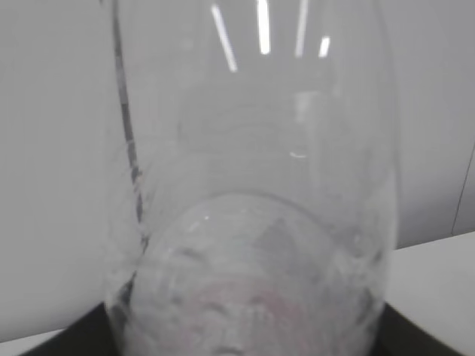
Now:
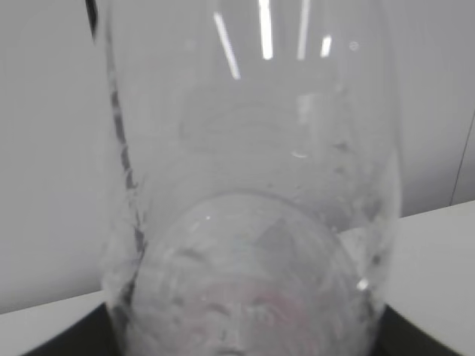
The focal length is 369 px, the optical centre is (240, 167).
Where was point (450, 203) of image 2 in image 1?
[450, 234]
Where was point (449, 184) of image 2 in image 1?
[449, 215]
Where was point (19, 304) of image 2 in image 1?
[19, 332]
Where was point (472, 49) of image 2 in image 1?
[471, 86]
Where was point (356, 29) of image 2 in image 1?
[356, 67]
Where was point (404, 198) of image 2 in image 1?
[404, 229]
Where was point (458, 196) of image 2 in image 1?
[459, 226]
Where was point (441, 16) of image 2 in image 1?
[440, 55]
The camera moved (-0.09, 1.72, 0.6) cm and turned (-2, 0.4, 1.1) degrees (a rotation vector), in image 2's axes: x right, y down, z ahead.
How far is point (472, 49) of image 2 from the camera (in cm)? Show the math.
In image 1: (471, 86)
Lens distortion: small
Without the rotation = (471, 86) rotated by (2, -0.4, -1.1) degrees = (468, 68)
Disparity in y = 68 - 49 = 19 px
Pixels from centre = 68 - 167 = -99 px
Depth = (focal length · move down - pixels from centre · move ahead) / disparity = (369 · 1.72 - (-99) · 0.6) / 19 = (634.68 - (-59.4)) / 19 = 694.08 / 19 = 36.5 cm
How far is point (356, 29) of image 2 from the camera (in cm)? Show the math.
In image 1: (356, 67)
Lens distortion: small
Without the rotation = (356, 67) rotated by (2, -0.4, -1.1) degrees = (352, 51)
Disparity in y = 51 - 29 = 22 px
Pixels from centre = 51 - 167 = -116 px
Depth = (focal length · move down - pixels from centre · move ahead) / disparity = (369 · 1.72 - (-116) · 0.6) / 22 = (634.68 - (-69.6)) / 22 = 704.28 / 22 = 32.0 cm
